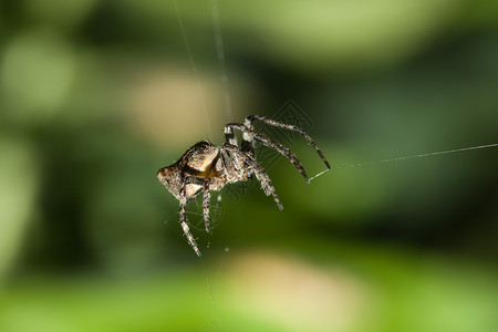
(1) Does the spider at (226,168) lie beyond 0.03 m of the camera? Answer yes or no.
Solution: Yes.
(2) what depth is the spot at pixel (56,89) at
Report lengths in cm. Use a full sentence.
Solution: The spot at pixel (56,89) is at a depth of 6.8 cm.
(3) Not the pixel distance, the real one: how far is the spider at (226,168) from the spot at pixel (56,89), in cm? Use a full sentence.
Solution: The spider at (226,168) and the spot at pixel (56,89) sit about 2.1 cm from each other.
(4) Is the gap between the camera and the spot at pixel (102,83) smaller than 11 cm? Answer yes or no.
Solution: Yes.
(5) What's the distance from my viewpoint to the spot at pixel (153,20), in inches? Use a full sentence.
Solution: The spot at pixel (153,20) lies at roughly 2.7 in from the camera.
